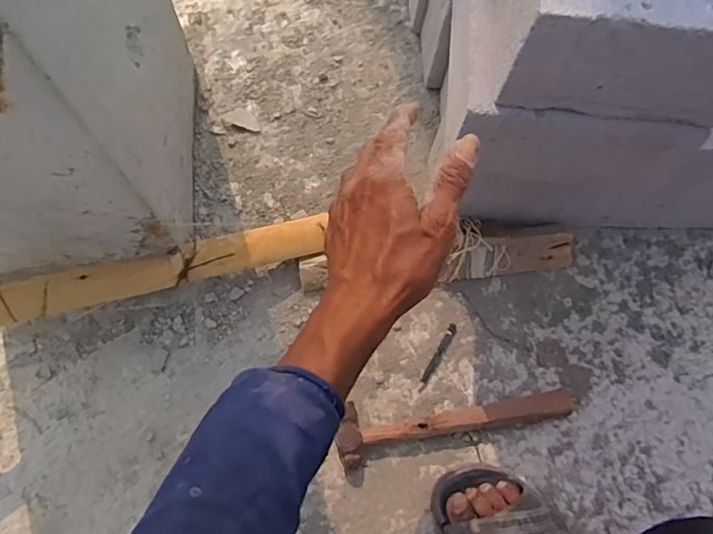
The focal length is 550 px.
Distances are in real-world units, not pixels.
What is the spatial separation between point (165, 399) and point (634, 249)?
0.640 metres

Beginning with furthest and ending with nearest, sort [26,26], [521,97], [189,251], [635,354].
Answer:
[635,354]
[189,251]
[521,97]
[26,26]

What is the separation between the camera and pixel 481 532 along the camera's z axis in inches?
23.07

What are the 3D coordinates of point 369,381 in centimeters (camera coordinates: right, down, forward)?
(1.6, 14.1, 67.2)

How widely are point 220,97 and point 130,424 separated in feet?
1.487

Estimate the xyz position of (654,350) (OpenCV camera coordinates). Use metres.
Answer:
(0.382, 0.107, 0.699)

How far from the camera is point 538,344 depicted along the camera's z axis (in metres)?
0.696

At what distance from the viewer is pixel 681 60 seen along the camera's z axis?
374 mm

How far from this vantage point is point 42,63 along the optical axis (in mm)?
328

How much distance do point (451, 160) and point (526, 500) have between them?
0.434 metres

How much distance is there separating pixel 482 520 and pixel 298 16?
0.742 metres

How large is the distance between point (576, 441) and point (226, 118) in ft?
2.042

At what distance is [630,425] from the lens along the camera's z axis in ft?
2.186

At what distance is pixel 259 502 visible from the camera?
0.253 m

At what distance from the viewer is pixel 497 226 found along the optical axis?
2.287 ft

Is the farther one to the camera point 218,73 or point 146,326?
point 218,73

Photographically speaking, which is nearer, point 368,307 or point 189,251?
point 368,307

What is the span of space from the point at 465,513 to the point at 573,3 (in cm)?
51.0

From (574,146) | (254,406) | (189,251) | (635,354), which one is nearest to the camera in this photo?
(254,406)

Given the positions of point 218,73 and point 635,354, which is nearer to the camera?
point 635,354

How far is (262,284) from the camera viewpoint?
27.40 inches

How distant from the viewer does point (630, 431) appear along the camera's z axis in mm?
664

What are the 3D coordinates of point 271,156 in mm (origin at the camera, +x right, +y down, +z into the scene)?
(-118, -153, 753)
